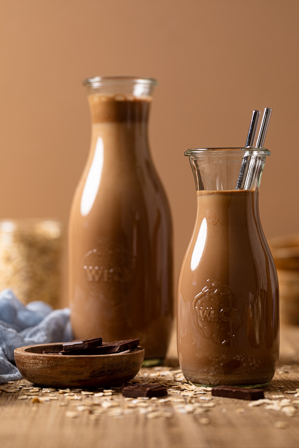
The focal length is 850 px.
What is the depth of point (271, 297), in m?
0.649
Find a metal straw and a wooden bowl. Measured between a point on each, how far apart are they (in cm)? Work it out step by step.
Metal straw: at (253, 159), depth ≈ 64.6 cm
Wooden bowl: at (77, 367), depth ≈ 63.5 cm
Gap in the image plane ≈ 20.6 cm
Depth gap = 64.6 − 63.5 = 1.1 cm
Straight-line distance = √(gap in the image plane² + depth gap²) = √(20.6² + 1.1²) = 20.6 cm
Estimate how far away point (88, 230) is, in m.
0.761
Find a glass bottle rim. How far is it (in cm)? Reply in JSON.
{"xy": [227, 151], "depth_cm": 64.2}
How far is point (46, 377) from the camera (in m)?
0.642
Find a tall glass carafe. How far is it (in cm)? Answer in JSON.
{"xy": [120, 224], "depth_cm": 75.4}
